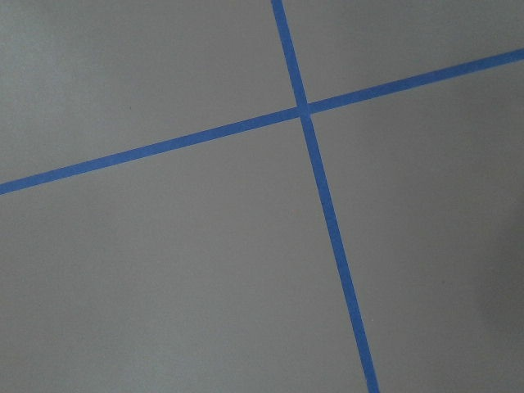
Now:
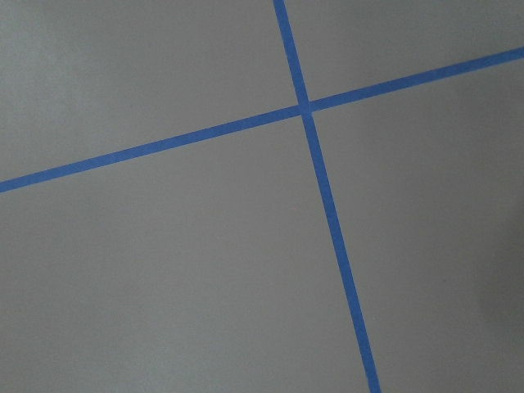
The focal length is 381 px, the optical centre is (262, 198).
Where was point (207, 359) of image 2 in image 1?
[204, 378]
